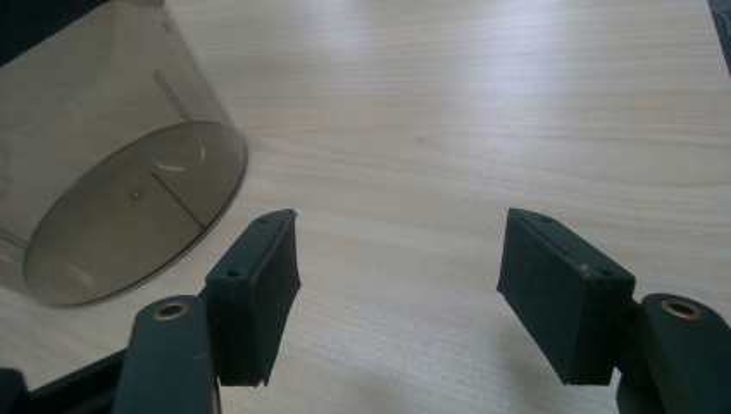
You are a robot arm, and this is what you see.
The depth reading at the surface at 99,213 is 15.5 centimeters.
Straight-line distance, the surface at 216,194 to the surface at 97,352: 8.6 centimeters.
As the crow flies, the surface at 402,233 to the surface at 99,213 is 12.7 centimeters.
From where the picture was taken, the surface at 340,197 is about 18.1 centimeters away.
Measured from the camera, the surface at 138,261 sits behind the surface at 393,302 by 3.2 centimeters.
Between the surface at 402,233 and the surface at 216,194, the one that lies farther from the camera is the surface at 216,194.
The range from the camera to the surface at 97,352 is 16.0 centimeters.
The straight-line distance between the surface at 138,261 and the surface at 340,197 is 9.8 centimeters.
